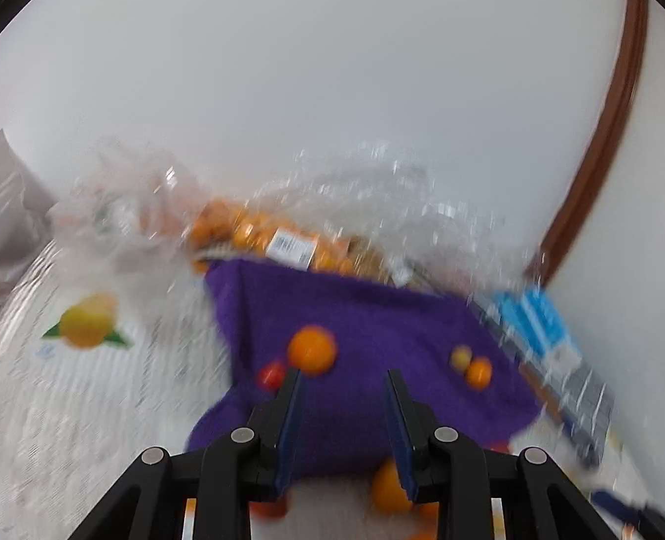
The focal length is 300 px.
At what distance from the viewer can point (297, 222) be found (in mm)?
410

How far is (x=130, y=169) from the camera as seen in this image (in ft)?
0.74

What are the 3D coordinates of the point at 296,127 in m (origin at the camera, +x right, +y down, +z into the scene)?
(-0.053, -0.207, 0.404)

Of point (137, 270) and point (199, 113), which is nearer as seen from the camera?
point (137, 270)

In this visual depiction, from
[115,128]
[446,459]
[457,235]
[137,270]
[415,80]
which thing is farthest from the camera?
[457,235]

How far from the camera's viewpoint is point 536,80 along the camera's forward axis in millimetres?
417

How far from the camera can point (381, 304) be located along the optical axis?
370 mm

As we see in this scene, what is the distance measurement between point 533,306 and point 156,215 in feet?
1.87

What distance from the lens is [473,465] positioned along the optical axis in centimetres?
5.7

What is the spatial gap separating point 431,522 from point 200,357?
22.8 cm

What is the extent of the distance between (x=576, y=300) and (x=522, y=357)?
0.42m

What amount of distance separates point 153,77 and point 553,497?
516mm

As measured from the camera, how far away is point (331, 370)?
0.26 m

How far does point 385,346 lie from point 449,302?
14.1 centimetres

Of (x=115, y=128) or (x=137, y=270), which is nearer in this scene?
(x=137, y=270)

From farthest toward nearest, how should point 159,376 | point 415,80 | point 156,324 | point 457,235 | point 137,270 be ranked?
point 457,235, point 415,80, point 137,270, point 156,324, point 159,376

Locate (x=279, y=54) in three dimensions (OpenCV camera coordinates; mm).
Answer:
(-75, -300, 338)

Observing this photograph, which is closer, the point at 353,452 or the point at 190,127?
the point at 353,452

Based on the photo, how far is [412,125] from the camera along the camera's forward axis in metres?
0.44

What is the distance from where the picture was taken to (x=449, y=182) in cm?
51.4

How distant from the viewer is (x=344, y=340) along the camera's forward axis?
0.995 ft

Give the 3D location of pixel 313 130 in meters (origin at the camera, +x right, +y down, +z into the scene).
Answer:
(-0.029, -0.205, 0.413)

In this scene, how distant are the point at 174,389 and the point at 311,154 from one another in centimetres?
35.9
